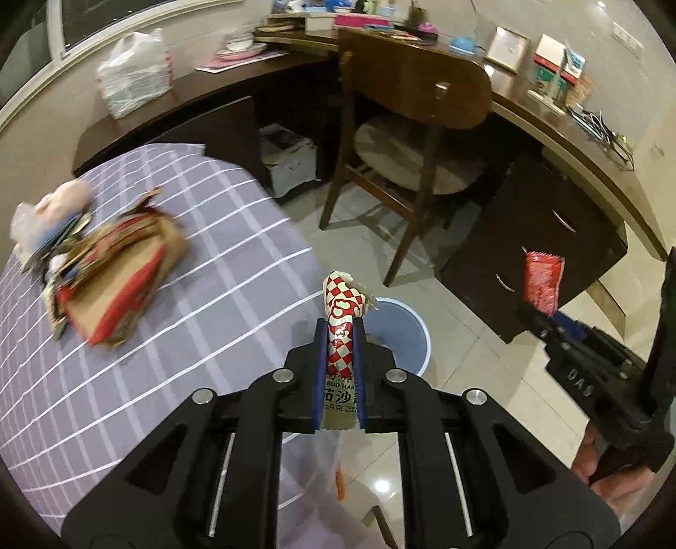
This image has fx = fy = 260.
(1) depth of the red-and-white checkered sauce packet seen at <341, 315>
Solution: ~11.9 cm
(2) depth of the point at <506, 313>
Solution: ~79.5 cm
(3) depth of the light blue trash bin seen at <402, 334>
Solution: ~72.0 cm
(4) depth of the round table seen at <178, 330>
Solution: ~14.7 cm
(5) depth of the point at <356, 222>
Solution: ~115.0 cm
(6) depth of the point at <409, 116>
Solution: ~52.7 cm
